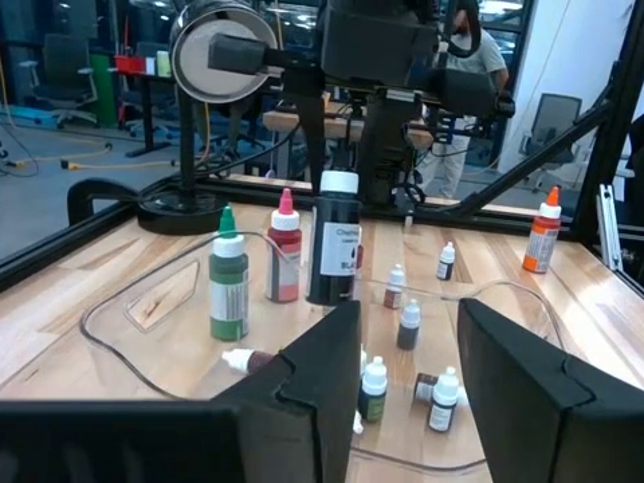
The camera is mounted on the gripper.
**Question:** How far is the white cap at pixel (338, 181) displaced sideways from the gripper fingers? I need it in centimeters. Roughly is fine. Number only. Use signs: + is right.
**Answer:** -3

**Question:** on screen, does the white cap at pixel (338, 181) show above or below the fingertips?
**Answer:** Above.

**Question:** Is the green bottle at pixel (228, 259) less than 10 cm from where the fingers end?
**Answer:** No.

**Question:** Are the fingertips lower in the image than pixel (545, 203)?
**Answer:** Yes.

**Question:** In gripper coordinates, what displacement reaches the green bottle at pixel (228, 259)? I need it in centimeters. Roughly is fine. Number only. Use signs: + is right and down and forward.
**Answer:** (-13, 8, 24)

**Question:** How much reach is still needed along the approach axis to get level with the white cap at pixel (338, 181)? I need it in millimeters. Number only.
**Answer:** 198

